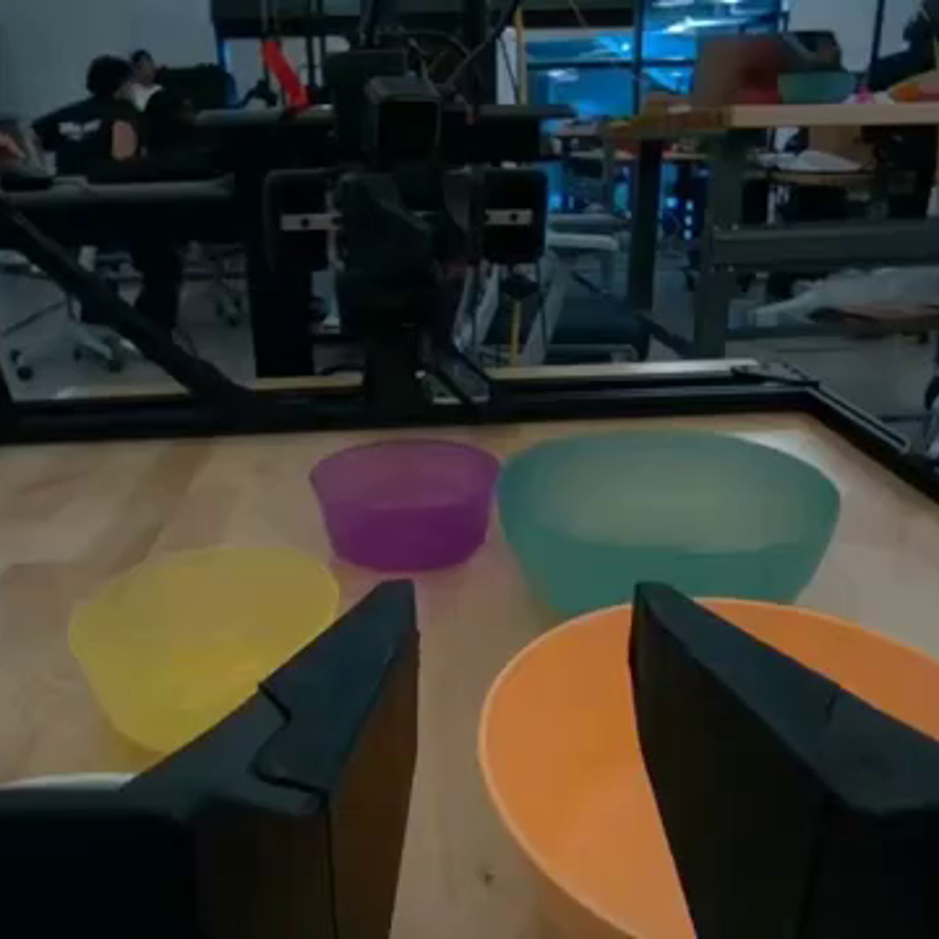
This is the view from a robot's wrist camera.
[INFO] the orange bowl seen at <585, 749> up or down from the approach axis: down
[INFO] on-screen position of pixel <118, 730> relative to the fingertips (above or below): below
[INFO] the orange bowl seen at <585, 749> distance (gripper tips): 9.2 in
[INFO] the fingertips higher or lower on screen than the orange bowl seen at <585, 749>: higher
